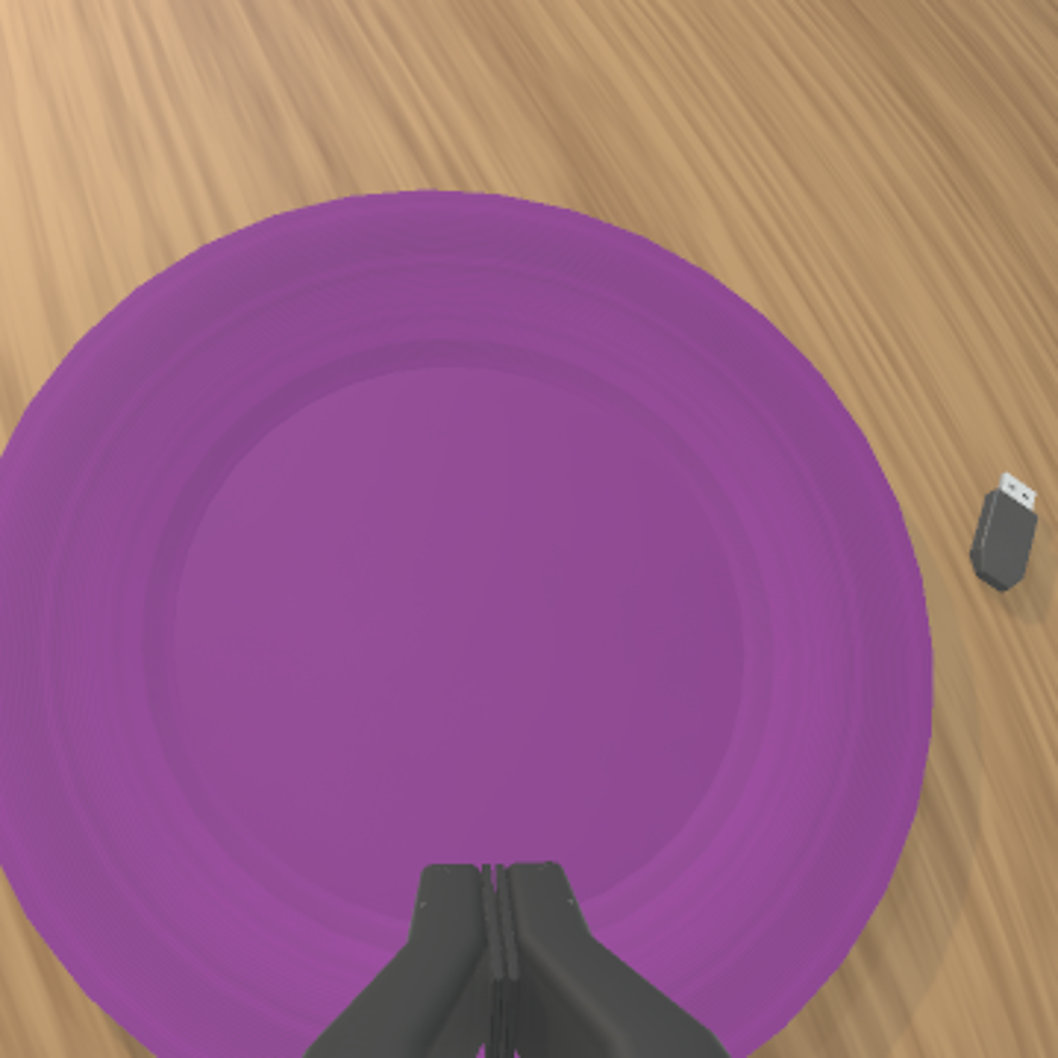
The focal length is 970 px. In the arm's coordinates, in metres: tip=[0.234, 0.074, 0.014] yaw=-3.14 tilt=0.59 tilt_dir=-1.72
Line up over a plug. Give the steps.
Plug: pixel (1003, 533)
Spot straight below the gripper: (427, 897)
Offset right in the picture ≈ 0.184 m
Offset up in the picture ≈ 0.100 m
Picture right, in the arm's axes = (cos(yaw), sin(yaw)) = (cos(-3.14), sin(-3.14)) = (-1.000, -0.002)
Picture up, in the arm's axes = (-sin(yaw), cos(yaw)) = (0.002, -1.000)
Move = offset right × picture right + offset up × picture up = 0.184 × (-1.000, -0.002) + 0.100 × (0.002, -1.000) = (-0.184, -0.100) m
Goal = tip + move = (0.234, 0.074) + (-0.184, -0.100) = (0.050, -0.026) m
Length of the move = √((-0.184)² + (-0.100)²) = 0.209 m
Lined up before moving (within 0.02 m)? 0.209 ≥ 0.02, so no
